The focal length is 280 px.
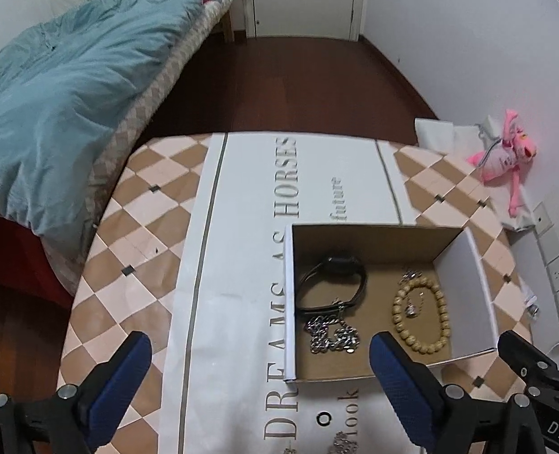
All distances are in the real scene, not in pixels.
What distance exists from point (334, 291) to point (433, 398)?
7.87 inches

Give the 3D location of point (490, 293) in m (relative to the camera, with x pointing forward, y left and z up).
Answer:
(0.259, -0.263, -0.073)

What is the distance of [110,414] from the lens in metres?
0.059

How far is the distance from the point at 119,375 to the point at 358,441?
0.217 meters

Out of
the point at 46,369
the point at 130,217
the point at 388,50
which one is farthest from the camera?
the point at 388,50

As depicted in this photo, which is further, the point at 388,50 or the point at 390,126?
the point at 388,50

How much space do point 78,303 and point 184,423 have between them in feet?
0.591

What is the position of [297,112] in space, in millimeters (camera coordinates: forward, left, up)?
(1208, -92, 538)

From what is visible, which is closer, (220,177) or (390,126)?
(220,177)

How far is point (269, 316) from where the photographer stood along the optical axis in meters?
0.247

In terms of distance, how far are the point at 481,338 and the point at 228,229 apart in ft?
0.922

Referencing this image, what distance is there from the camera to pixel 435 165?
0.375 m

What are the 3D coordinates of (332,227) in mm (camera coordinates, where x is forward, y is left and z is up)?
(224, -44, 0)

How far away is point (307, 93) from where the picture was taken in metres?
1.315

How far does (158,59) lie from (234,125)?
0.631m

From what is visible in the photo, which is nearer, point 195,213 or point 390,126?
point 195,213

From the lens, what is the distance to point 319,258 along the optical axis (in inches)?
10.28

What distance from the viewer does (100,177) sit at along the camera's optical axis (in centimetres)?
38.8

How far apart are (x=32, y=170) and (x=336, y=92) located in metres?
1.426

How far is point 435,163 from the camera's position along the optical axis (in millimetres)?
378

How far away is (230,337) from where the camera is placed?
0.234 meters

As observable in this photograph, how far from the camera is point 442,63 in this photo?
3.224ft

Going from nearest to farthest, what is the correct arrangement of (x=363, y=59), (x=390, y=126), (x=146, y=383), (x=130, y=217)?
(x=146, y=383) < (x=130, y=217) < (x=390, y=126) < (x=363, y=59)
